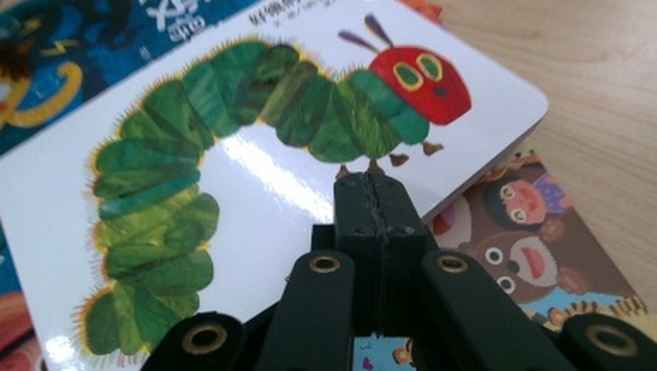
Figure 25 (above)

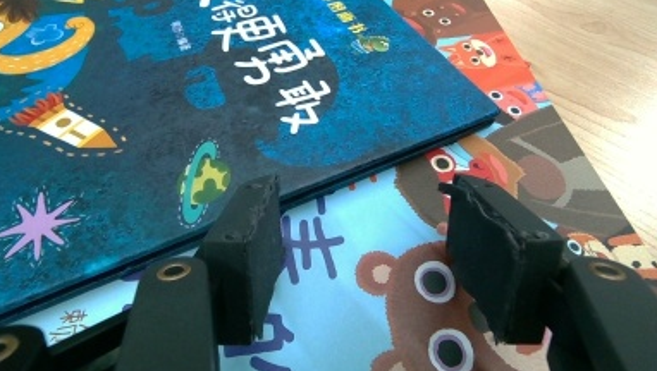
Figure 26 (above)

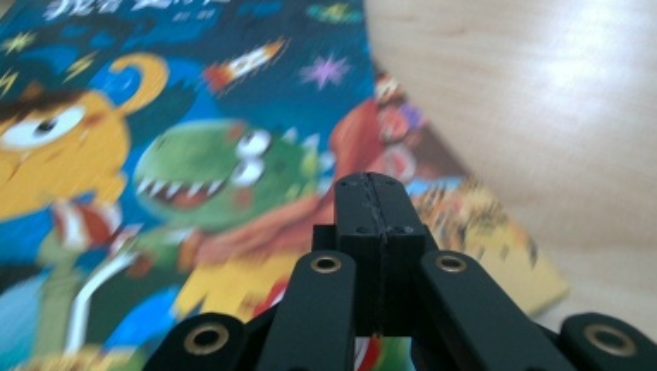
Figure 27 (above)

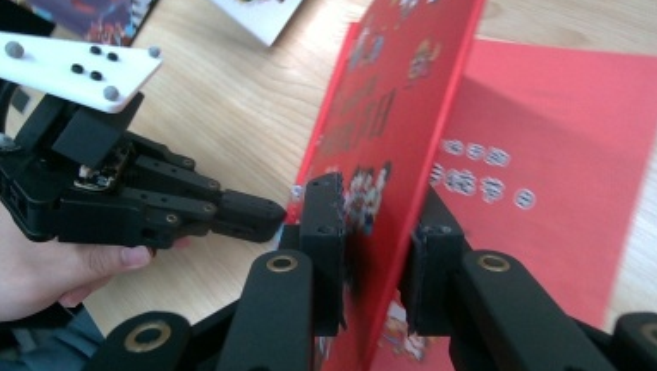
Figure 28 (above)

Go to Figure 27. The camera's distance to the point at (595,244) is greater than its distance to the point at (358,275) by seven centimetres.
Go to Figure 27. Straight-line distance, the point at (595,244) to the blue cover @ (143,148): eighteen centimetres.
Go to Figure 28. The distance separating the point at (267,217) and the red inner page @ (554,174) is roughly sixteen centimetres.
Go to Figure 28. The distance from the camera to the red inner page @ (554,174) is nineteen centimetres.
